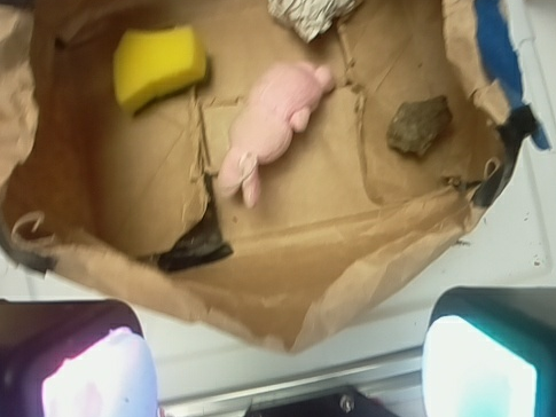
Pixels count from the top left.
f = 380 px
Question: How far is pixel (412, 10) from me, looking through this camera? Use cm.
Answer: roughly 25.4 cm

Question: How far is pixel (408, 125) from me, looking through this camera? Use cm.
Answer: roughly 23.1 cm

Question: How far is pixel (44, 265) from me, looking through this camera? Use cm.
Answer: roughly 13.2 cm

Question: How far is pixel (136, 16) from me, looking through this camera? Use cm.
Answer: roughly 25.6 cm

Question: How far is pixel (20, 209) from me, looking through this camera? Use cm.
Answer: roughly 14.0 cm

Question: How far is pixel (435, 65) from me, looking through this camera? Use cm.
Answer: roughly 25.2 cm

